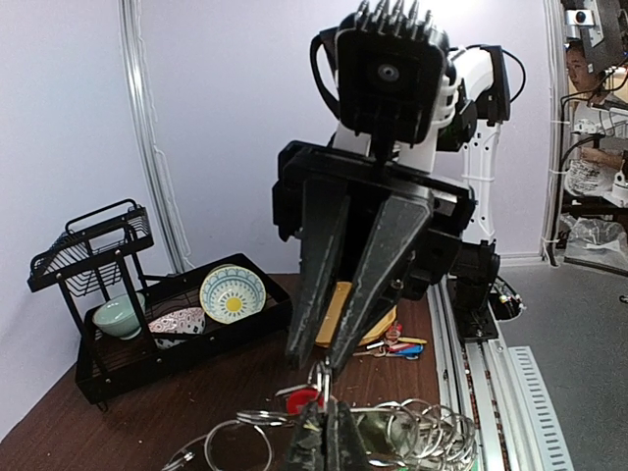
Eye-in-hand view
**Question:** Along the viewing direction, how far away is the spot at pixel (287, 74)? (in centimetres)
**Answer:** Depth: 67 centimetres.

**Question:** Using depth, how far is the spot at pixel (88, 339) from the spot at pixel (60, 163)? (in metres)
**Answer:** Around 0.41 metres.

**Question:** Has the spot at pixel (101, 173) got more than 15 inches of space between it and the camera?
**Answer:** Yes

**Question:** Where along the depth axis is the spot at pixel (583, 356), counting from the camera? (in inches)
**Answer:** Approximately 16 inches.

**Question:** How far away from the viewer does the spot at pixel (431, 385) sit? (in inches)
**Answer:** 17 inches or so.

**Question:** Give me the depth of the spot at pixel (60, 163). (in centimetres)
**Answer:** Its depth is about 53 centimetres.

